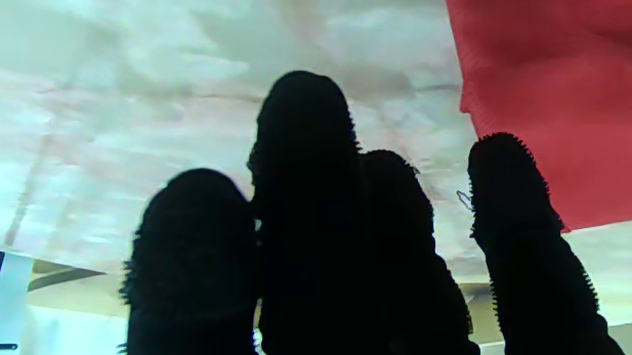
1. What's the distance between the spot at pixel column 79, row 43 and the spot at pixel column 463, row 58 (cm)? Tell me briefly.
Estimated: 11.6 centimeters.
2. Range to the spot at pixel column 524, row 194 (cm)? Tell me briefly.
About 11.6 centimeters from the camera.
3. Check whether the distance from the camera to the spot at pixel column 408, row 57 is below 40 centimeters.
yes
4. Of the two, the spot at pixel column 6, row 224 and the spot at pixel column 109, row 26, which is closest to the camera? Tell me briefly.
The spot at pixel column 109, row 26 is nearer the lens.
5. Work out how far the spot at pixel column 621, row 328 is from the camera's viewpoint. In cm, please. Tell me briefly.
About 45.4 centimeters from the camera.
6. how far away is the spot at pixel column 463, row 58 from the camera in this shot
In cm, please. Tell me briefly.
Estimated at 16.6 centimeters.
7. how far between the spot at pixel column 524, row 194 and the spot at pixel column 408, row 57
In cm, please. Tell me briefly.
Close to 7.1 centimeters.
